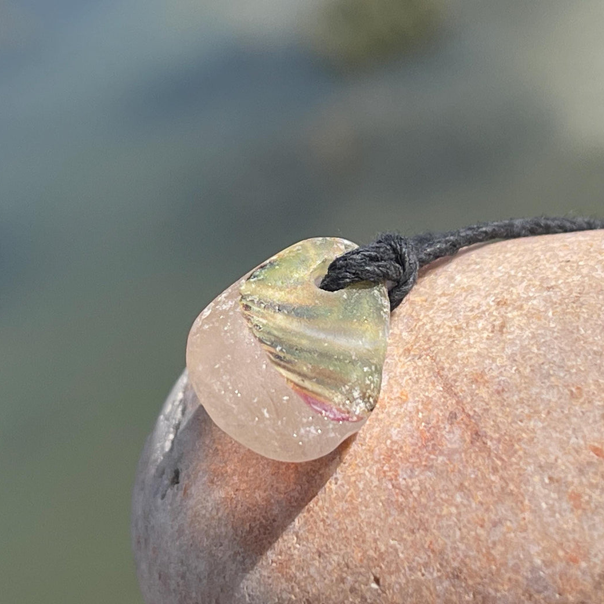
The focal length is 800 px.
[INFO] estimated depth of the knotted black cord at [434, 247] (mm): 79
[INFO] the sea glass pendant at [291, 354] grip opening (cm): 1.9
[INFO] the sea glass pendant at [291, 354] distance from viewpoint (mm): 67
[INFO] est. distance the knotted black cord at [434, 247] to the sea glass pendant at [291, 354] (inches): 0.8
